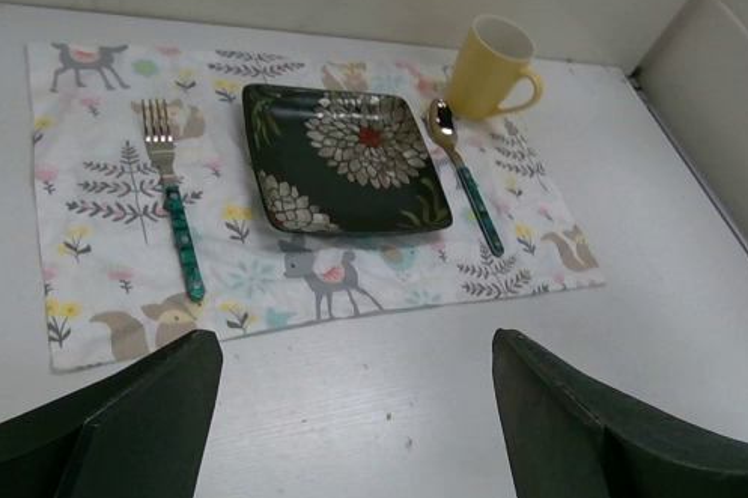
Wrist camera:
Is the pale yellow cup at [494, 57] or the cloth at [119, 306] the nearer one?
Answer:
the cloth
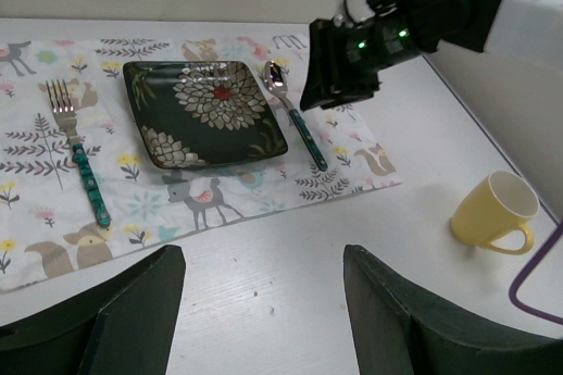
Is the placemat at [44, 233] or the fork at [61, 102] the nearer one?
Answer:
the placemat
